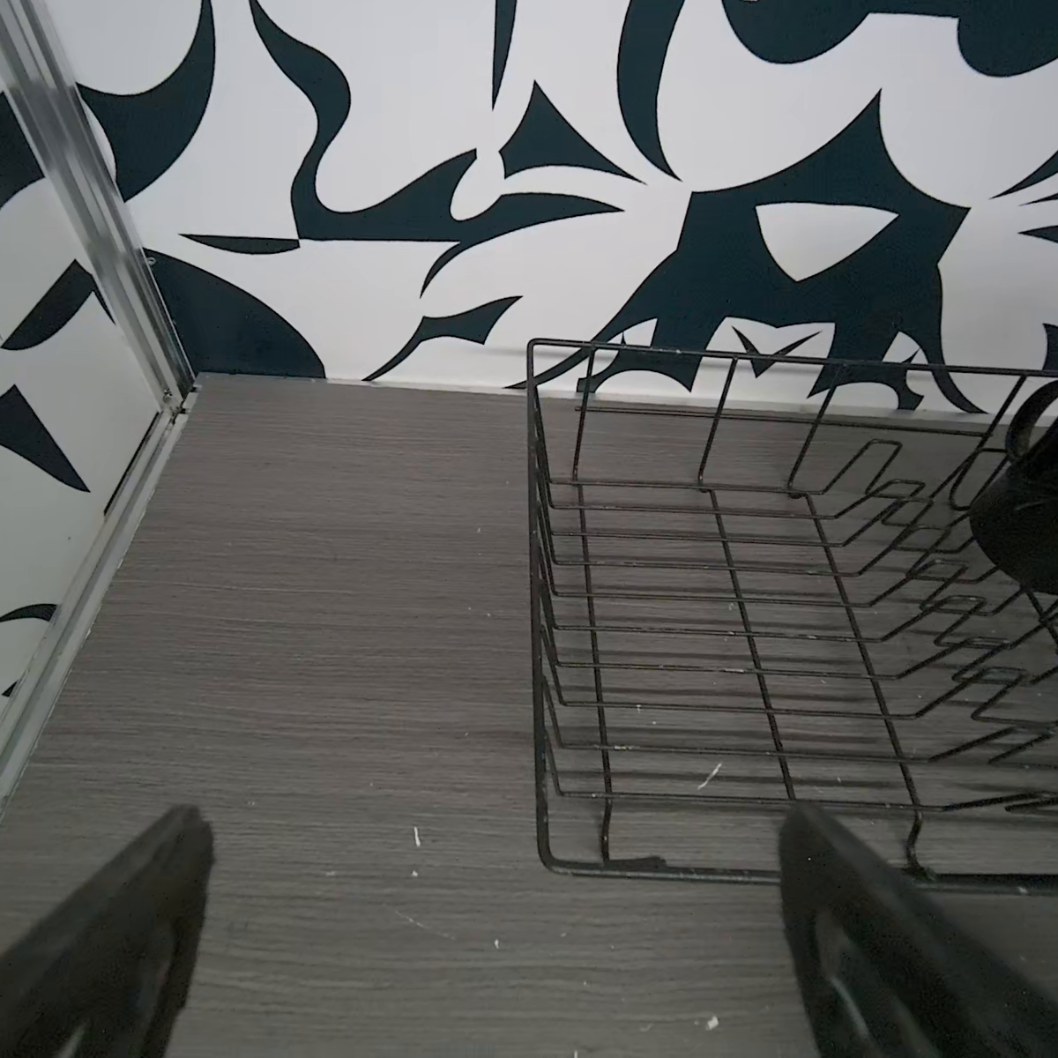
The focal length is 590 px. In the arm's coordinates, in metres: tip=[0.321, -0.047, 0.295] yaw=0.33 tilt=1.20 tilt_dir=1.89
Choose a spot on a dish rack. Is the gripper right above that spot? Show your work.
Dish rack: at (786, 644)
Spot straight below the gripper: (459, 997)
Gap right in the image ~ 0.233 m
Gap up in the image ~ 0.193 m
Image right, in the arm's axes = (cos(yaw), sin(yaw)) = (cos(0.33), sin(0.33)) = (0.946, 0.324)
Image up, in the arm's axes = (-sin(yaw), cos(yaw)) = (-0.324, 0.946)
Move = gap right * image right + gap up * image up = 0.233 * (0.946, 0.324) + 0.193 * (-0.324, 0.946) = (0.158, 0.258) m
Target = tip + move = (0.321, -0.047) + (0.158, 0.258) = (0.479, 0.211) m
Length of the move = sqrt(0.158**2 + 0.258**2) = 0.303 m
Lined up (within 0.02 m)? 0.303 >= 0.02, so no
